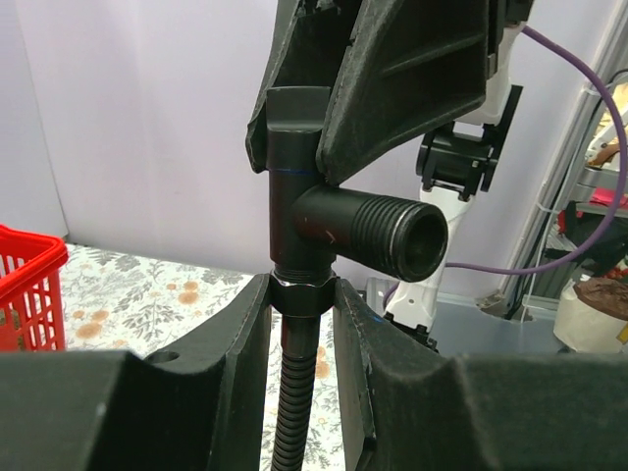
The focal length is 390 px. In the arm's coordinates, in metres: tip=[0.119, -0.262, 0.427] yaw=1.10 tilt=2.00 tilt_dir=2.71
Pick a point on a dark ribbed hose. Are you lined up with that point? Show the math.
Dark ribbed hose: at (291, 412)
Where the gripper would land if lowered vertically: (302, 285)
Gap right in the image: about 0.000 m
Gap up in the image: about -0.020 m
Image right, in the arm's axes = (cos(yaw), sin(yaw)) = (cos(1.10), sin(1.10)) = (0.454, 0.891)
Image up, in the arm's axes = (-sin(yaw), cos(yaw)) = (-0.891, 0.454)
Move = gap right * image right + gap up * image up = 0.000 * (0.454, 0.891) + (-0.020) * (-0.891, 0.454) = (0.018, -0.009) m
New position = tip + move = (0.119, -0.262) + (0.018, -0.009) = (0.137, -0.271) m
Length of the move = sqrt(0.018^2 + (-0.009)^2) = 0.02012 m
Lined up (within 0.02 m)? 0.02012 >= 0.02, so no
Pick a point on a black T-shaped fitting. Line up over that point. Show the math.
Black T-shaped fitting: at (330, 215)
Where the gripper would land if lowered vertically: (302, 285)
Gap right in the image: about 0.006 m
Gap up in the image: about -0.026 m (as if seen from straight overhead; perspective puts the point's pixel above the landing spot)
Image right, in the arm's axes = (cos(yaw), sin(yaw)) = (cos(1.10), sin(1.10)) = (0.454, 0.891)
Image up, in the arm's axes = (-sin(yaw), cos(yaw)) = (-0.891, 0.454)
Move = gap right * image right + gap up * image up = 0.006 * (0.454, 0.891) + (-0.026) * (-0.891, 0.454) = (0.026, -0.006) m
New position = tip + move = (0.119, -0.262) + (0.026, -0.006) = (0.145, -0.268) m
Length of the move = sqrt(0.026^2 + (-0.006)^2) = 0.027 m
Lined up already (within 0.02 m)? 0.027 >= 0.02, so no
